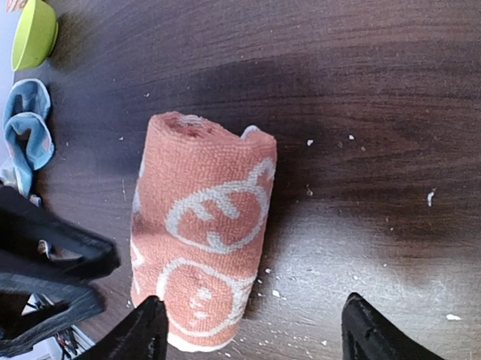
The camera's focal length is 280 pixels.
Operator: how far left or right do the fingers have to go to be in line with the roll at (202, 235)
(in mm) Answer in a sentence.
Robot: Laterally, the roll at (202, 235) lies away from the gripper tips by 21 millimetres left.
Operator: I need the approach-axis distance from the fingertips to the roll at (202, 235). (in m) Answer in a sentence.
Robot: Along where the gripper points, the separation between its tips and the roll at (202, 235) is 0.029 metres.
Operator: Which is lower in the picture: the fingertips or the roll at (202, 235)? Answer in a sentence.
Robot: In the picture, the fingertips appear lower than the roll at (202, 235).
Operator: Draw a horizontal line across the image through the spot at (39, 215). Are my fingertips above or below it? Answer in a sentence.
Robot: In the image, the fingertips are below the spot at (39, 215).
